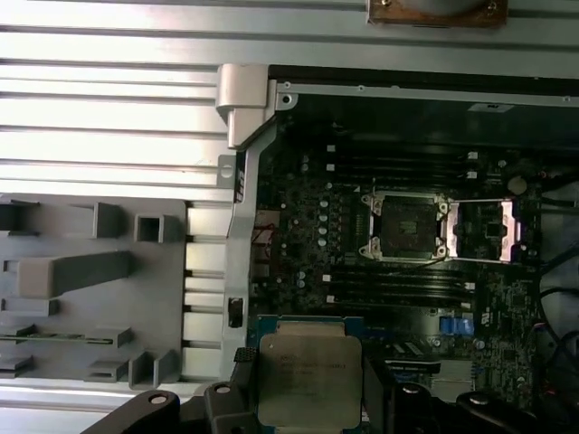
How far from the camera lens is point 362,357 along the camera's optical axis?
14.8 cm

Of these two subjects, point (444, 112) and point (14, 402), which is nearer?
point (444, 112)

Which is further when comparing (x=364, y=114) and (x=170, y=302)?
(x=170, y=302)

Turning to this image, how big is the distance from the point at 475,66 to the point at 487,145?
104 mm

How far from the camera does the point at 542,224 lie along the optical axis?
394mm

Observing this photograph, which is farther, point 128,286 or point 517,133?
point 128,286

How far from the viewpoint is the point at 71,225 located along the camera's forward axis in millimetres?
407

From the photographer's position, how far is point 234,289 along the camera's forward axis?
236mm

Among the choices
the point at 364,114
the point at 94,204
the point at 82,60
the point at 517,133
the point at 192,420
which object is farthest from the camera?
the point at 82,60

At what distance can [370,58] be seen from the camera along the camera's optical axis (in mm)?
413

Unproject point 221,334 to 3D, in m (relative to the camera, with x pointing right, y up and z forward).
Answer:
(-0.075, -0.128, 0.406)

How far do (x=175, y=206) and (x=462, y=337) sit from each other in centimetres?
34.5

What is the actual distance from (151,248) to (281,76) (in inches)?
10.10

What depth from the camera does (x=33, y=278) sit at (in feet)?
0.867

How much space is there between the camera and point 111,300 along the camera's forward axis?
40.3 centimetres

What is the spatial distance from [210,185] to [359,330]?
0.955ft

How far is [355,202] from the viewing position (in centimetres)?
38.6

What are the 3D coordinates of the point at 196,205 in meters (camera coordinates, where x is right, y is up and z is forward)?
(-0.104, 0.017, 0.412)

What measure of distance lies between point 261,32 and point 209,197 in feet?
0.664

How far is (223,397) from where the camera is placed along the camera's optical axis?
0.342 ft

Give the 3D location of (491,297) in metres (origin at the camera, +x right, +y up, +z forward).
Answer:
(0.217, -0.082, 0.379)

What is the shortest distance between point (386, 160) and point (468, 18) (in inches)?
7.66

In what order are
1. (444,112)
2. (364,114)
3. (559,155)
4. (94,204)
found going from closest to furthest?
(444,112), (364,114), (94,204), (559,155)
